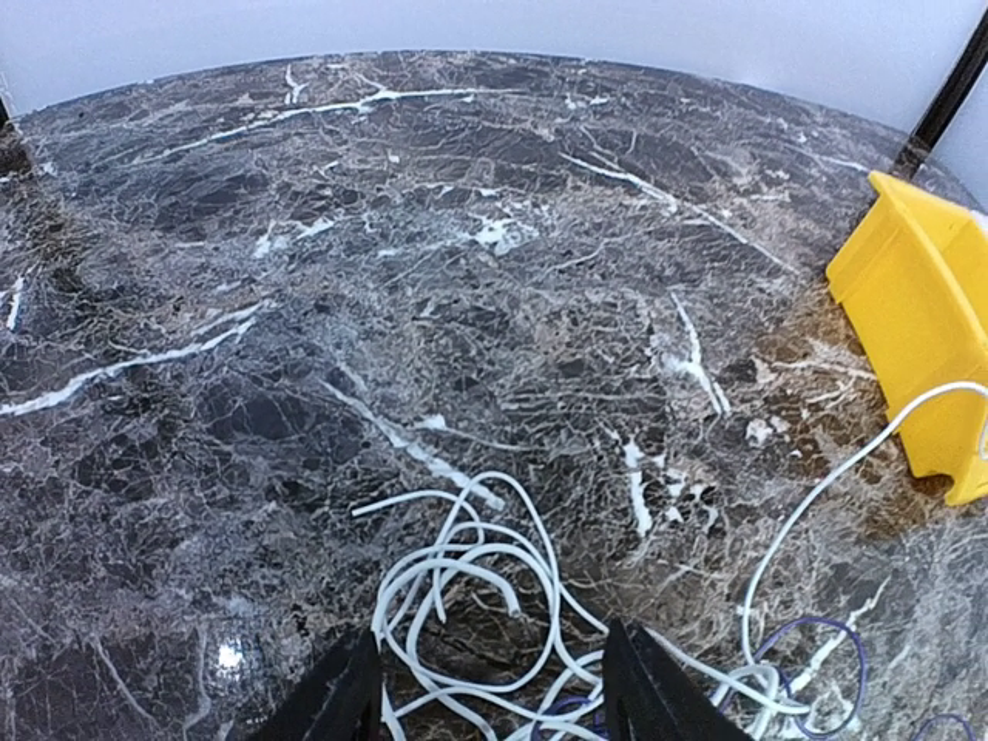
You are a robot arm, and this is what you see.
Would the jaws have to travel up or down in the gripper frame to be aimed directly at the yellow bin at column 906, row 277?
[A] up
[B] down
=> [A]
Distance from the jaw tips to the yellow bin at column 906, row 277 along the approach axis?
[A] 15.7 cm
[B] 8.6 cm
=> [A]
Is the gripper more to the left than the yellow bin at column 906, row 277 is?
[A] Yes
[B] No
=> [A]
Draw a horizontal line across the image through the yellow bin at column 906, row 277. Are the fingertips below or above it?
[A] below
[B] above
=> [A]
